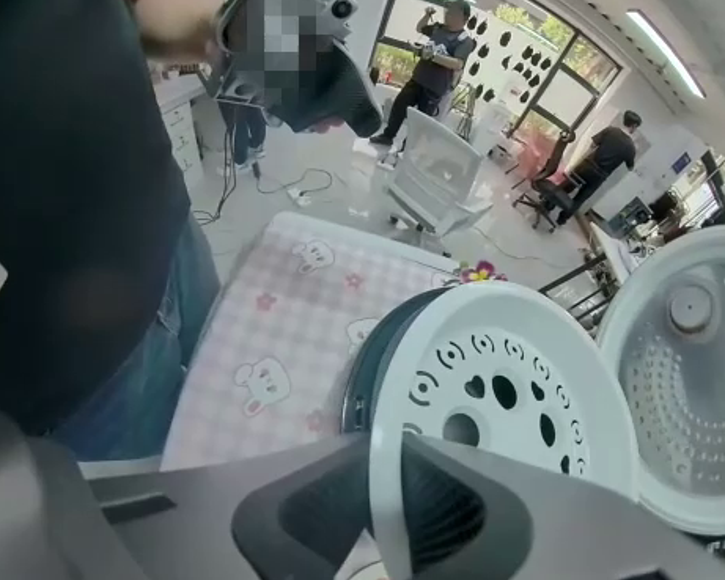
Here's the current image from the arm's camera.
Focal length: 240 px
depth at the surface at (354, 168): 2277 millimetres
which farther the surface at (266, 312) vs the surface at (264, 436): the surface at (266, 312)
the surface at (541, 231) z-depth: 2464 millimetres
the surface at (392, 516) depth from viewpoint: 73 millimetres
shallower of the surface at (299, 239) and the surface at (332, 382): the surface at (332, 382)
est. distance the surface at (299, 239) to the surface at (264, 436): 381 millimetres
